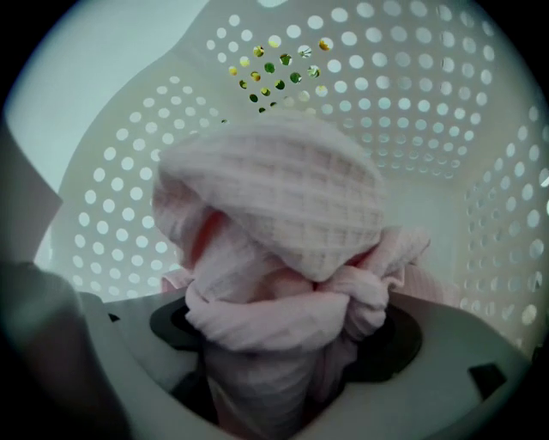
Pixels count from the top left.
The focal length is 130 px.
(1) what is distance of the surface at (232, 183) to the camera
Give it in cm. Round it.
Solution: 5 centimeters
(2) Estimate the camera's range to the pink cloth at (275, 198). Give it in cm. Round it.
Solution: 5 centimeters
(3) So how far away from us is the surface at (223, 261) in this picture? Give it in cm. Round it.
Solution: 6 centimeters
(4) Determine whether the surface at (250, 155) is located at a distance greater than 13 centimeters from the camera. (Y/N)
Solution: N
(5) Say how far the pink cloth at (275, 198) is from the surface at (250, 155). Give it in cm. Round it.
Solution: 2 centimeters
